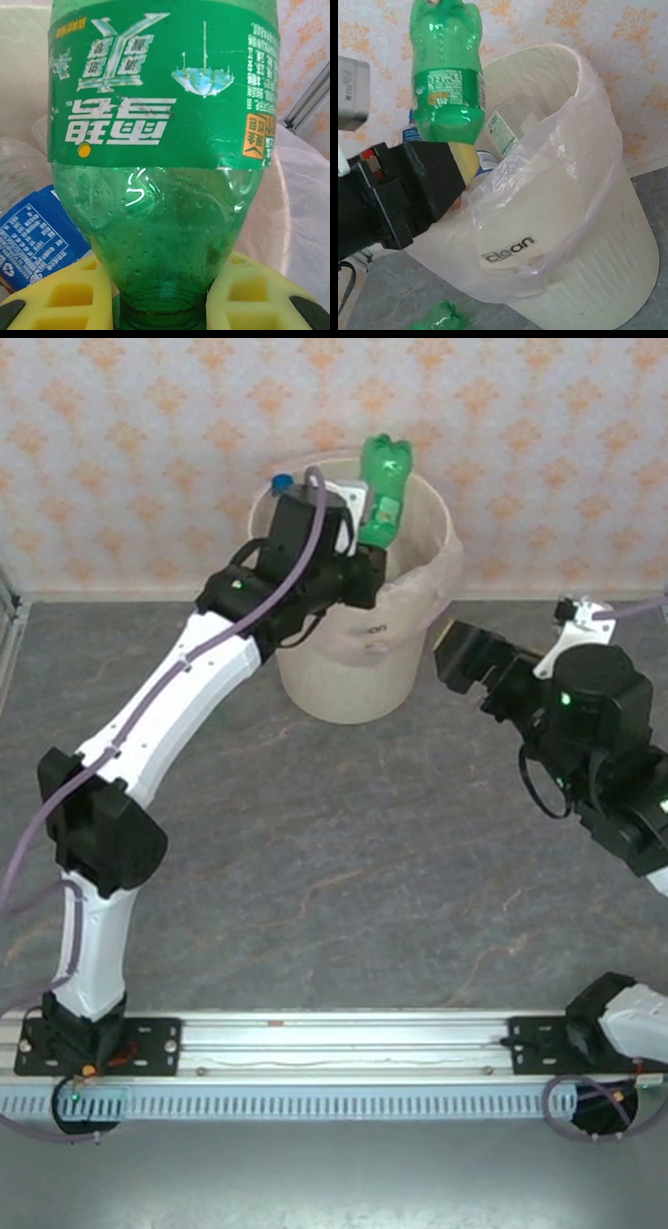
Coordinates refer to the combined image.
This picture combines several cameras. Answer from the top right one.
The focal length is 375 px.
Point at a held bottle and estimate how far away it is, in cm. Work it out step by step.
Pixel: (443, 67)
Edges: (411, 69), (480, 67)
Apparent size = sqrt((480 - 411)^2 + (69 - 67)^2) = 69 px
Actual size: about 5.5 cm
Distance from the camera = focal length * actual size / apparent size = 375 * 5.5 / 69 = 29.9 cm
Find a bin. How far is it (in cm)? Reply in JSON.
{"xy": [608, 277], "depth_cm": 41.0}
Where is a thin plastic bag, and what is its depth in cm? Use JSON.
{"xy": [541, 182], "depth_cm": 27.6}
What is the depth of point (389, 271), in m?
0.853
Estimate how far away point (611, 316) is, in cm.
45.5
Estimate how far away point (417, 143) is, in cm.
25.6
